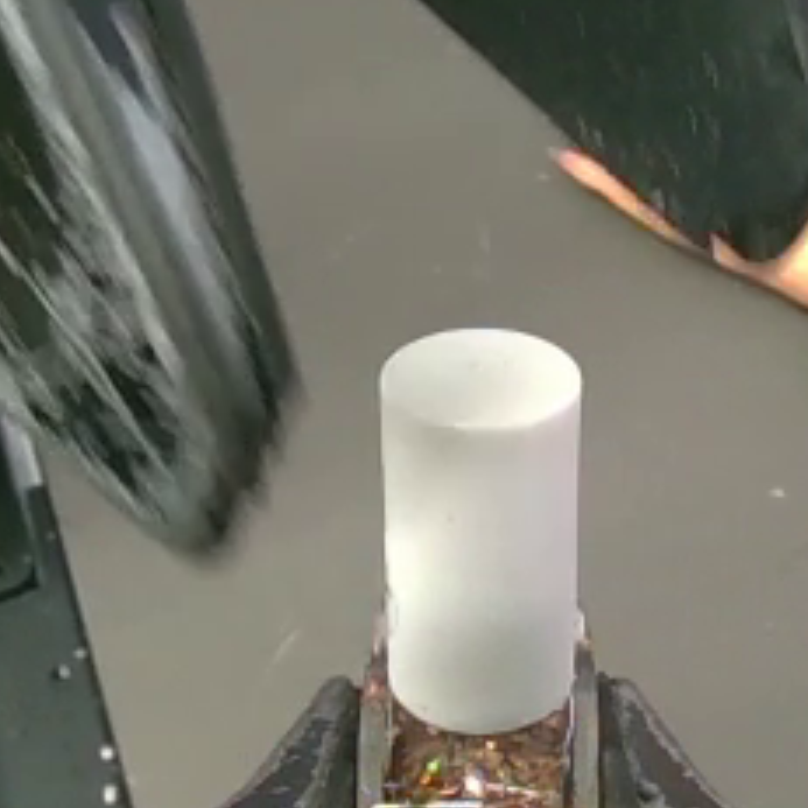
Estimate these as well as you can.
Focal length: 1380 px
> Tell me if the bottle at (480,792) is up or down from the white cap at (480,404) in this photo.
down
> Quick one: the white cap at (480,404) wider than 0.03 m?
nope
